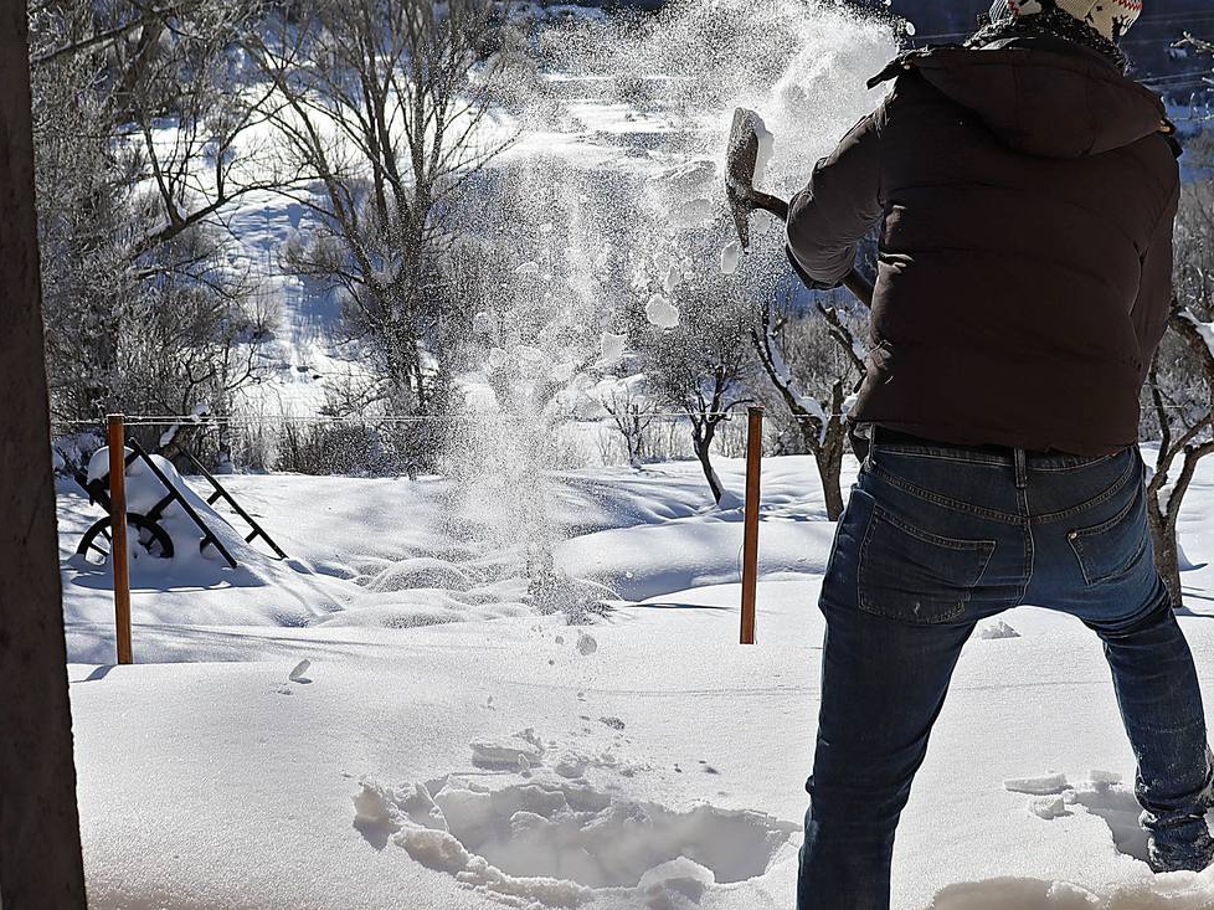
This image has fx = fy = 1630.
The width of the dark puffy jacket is 64 centimeters.
